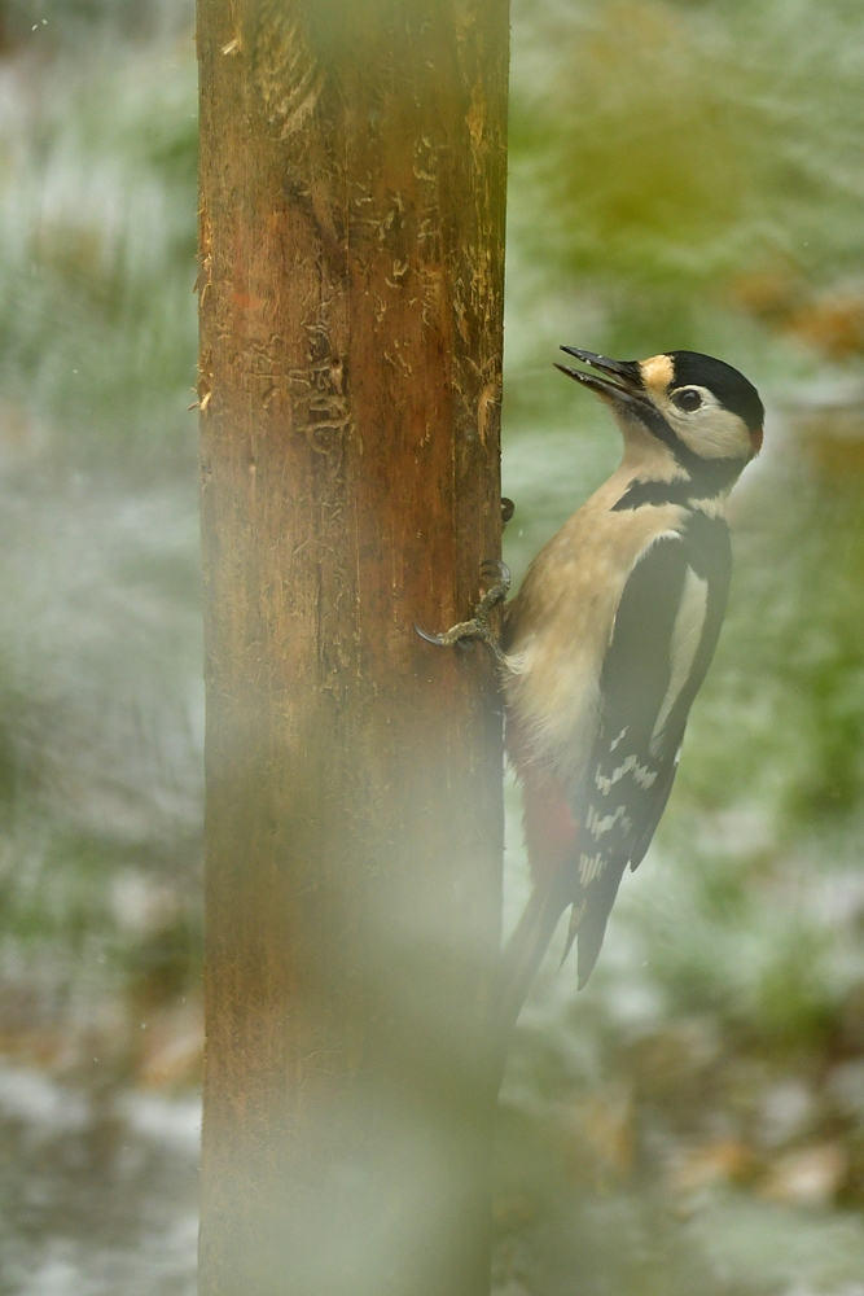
<question>Tell me the width of the woodpecker at (618,642) in the real world. Give it in cm. Answer in JSON.</question>
<answer>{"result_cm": 7.7}</answer>
